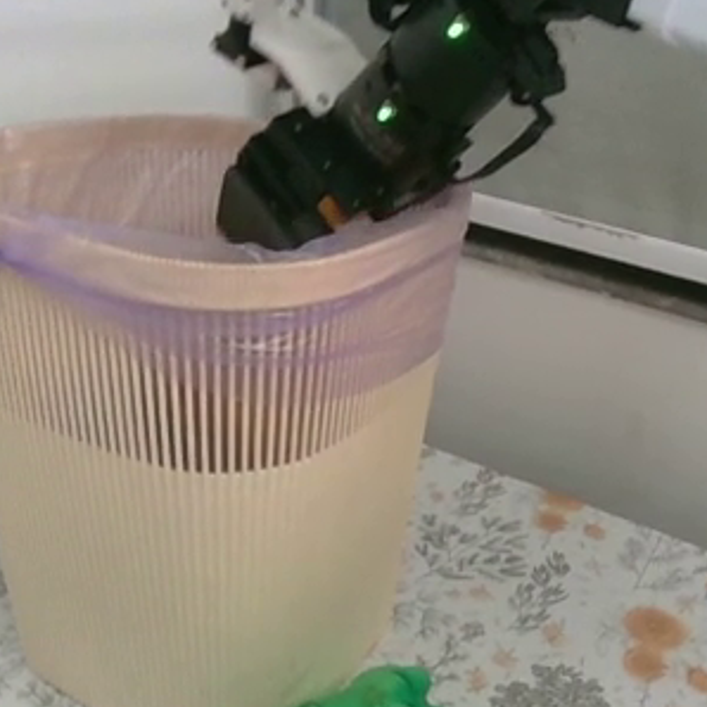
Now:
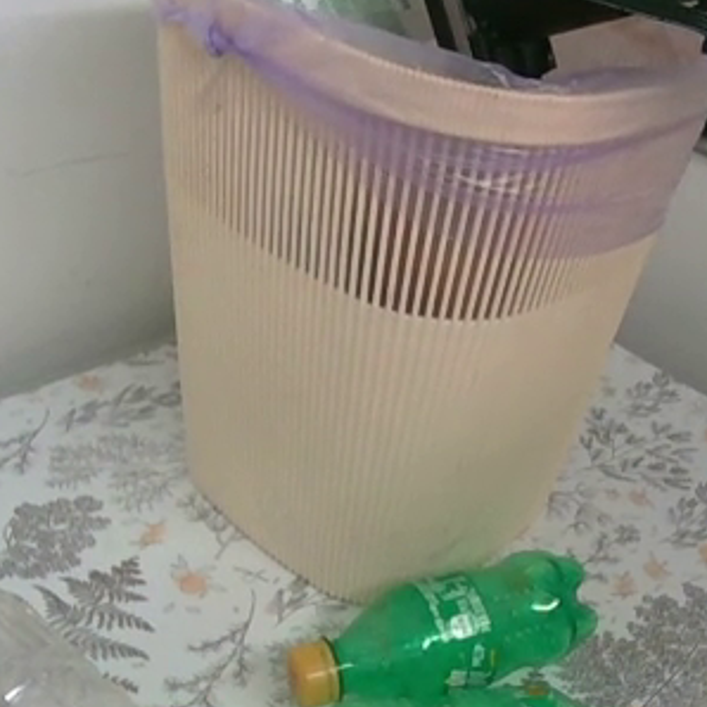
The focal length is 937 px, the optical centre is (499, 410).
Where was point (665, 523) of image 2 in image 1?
[507, 612]
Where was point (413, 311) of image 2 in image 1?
[217, 470]
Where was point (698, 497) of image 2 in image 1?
[534, 580]
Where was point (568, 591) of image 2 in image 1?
[418, 699]
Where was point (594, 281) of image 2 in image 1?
[385, 408]
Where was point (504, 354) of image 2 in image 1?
[311, 492]
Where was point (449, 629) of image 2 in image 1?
out of view
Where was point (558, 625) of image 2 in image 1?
out of view
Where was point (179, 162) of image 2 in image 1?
out of view
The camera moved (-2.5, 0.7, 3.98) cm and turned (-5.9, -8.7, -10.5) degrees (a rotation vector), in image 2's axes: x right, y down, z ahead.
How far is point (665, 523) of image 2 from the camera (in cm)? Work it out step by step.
Match in image 1: (507, 612)
Lens distortion: small
Without the rotation = (507, 612) rotated by (5.9, 8.7, 10.5) degrees = (620, 526)
Parallax in x = 620 - 665 = -45 px
Pixels from centre = 620 - 499 = 121 px
Depth = (focal length * move right - pixels from centre * move ahead) / parallax = (937 * (-2.5) - 121 * 3.98) / (-45) = (-2342.5 - 481.58) / (-45) = -2824.08 / (-45) = 62.8 cm
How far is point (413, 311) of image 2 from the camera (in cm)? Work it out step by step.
Match in image 1: (217, 470)
Lens distortion: small
Without the rotation = (217, 470) rotated by (5.9, 8.7, 10.5) degrees = (368, 335)
Parallax in x = 368 - 413 = -45 px
Pixels from centre = 368 - 499 = -131 px
Depth = (focal length * move right - pixels from centre * move ahead) / parallax = (937 * (-2.5) - (-131) * 3.98) / (-45) = (-2342.5 - (-521.38)) / (-45) = -1821.12 / (-45) = 40.5 cm
